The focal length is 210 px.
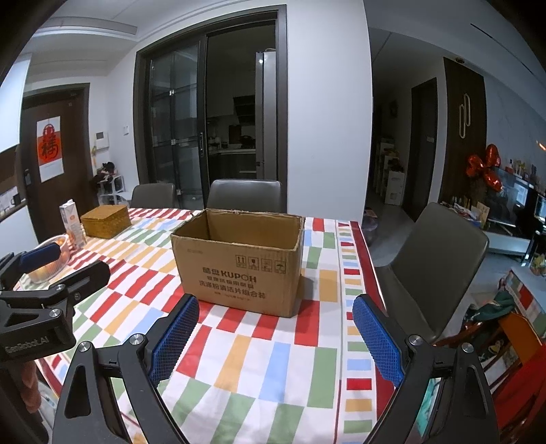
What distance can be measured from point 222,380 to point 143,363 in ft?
0.858

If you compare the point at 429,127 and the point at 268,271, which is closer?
the point at 268,271

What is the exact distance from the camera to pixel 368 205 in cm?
324.8

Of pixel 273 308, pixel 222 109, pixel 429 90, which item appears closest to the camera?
pixel 273 308

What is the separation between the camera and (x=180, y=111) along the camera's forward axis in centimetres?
155.6

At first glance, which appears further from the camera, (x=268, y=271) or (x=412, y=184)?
(x=412, y=184)

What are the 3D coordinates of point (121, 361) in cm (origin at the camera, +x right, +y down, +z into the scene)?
(-6.2, 5.1, 5.6)

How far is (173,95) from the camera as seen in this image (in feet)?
4.877

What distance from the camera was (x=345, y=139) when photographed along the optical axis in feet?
4.304

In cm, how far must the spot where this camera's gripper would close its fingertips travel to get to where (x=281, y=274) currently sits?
20.1

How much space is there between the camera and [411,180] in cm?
285.5

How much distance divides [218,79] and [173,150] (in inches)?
97.44

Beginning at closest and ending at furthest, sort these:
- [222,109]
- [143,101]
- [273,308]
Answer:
[273,308] < [143,101] < [222,109]

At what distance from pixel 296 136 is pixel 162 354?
4.994ft

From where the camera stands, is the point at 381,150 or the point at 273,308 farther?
the point at 381,150

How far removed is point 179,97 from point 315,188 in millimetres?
1505

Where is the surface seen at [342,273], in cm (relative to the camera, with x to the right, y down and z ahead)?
(16.4, 9.4, 50.2)

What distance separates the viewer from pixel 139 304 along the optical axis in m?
0.387

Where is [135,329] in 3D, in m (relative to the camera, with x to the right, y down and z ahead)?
(-0.283, 0.189, 0.326)

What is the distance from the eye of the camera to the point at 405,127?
9.215ft

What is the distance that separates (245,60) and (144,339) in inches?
162.30

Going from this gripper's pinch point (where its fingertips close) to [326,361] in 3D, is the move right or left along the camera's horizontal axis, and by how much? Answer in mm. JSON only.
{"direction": "right", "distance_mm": 80}

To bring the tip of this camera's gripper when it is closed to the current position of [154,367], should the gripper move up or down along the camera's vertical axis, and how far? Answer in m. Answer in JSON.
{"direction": "down", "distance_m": 0.017}

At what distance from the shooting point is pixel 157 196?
1.004 meters

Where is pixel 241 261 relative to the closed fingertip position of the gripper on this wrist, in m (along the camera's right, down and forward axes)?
(-0.057, 0.005, 0.206)

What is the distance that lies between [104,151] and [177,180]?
1.140m

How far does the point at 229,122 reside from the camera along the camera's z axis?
3.548m
